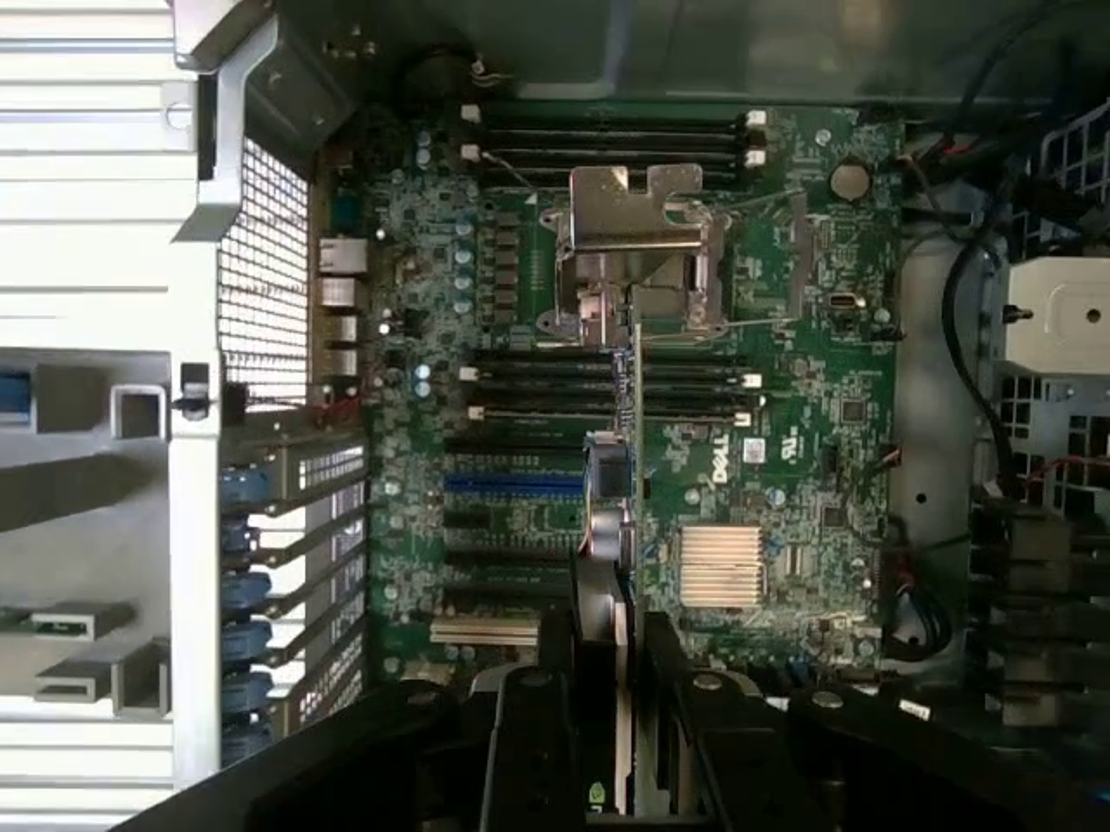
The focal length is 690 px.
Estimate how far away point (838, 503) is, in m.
0.368
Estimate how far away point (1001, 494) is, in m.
0.354
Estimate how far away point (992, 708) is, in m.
0.307
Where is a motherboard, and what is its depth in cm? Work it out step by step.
Pixel: (765, 389)
Edges: (363, 393), (892, 393)
Size in pixels = 892 - 363 = 529 px
True size: about 28.6 cm
Distance = focal length * true size / size in pixels = 690 * 28.6 / 529 = 37.3 cm
